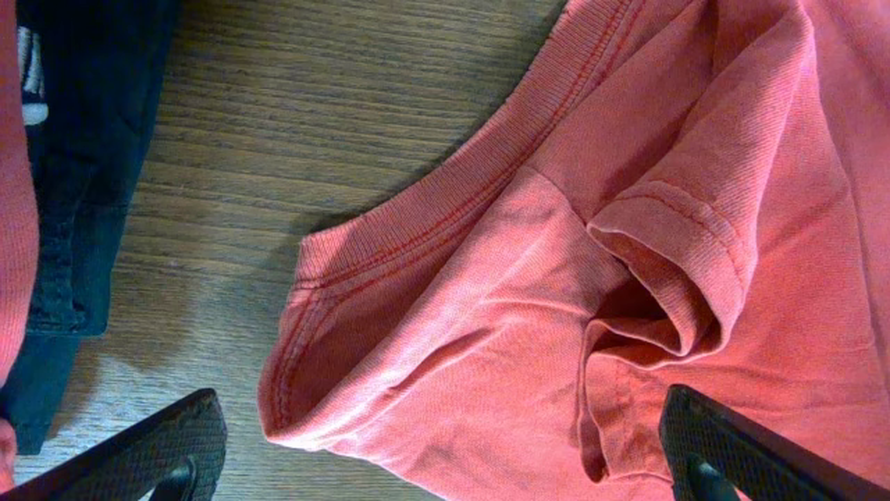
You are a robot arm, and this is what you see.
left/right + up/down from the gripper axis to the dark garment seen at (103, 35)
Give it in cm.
8.4 centimetres to the left / 7.2 centimetres up.
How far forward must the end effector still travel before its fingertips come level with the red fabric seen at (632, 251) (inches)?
1.8 inches.
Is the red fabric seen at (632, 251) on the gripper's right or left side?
Right.
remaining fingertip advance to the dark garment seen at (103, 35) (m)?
0.052 metres.
